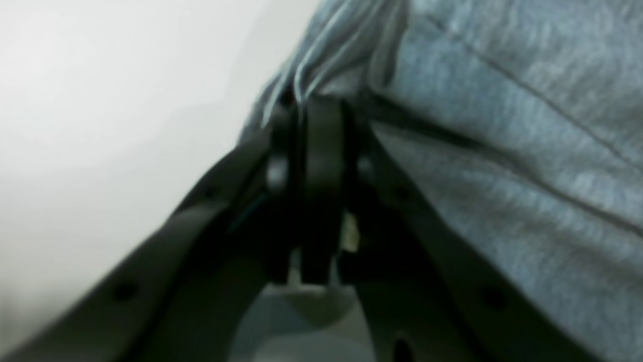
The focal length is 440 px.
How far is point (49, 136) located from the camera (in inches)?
4.96

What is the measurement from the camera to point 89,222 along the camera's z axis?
0.441 ft

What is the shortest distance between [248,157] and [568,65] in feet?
0.320

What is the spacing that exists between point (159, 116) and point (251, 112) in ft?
0.090

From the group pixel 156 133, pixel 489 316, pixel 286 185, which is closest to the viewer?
pixel 489 316

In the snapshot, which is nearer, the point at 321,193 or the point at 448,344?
the point at 448,344

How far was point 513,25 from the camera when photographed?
0.123 m

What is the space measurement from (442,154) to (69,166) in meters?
0.111

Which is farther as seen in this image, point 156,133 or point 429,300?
point 156,133

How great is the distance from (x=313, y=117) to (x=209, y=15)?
2.09 inches

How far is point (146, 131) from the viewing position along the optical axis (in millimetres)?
130

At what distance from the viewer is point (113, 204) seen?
0.440ft

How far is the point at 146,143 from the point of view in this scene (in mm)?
130

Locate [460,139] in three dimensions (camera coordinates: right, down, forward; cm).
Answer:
(4.0, -1.2, 12.6)

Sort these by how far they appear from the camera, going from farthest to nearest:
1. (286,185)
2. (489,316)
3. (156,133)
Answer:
1. (156,133)
2. (286,185)
3. (489,316)

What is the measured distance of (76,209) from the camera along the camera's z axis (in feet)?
0.436

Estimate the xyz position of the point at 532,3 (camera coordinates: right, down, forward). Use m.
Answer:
(0.062, -0.052, 0.124)

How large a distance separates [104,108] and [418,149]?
0.093m

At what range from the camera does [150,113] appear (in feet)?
0.421

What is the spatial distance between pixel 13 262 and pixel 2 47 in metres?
0.065

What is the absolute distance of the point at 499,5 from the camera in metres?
0.122

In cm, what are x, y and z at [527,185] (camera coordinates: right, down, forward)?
(6.1, 0.1, 12.9)

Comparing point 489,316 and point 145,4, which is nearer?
point 489,316
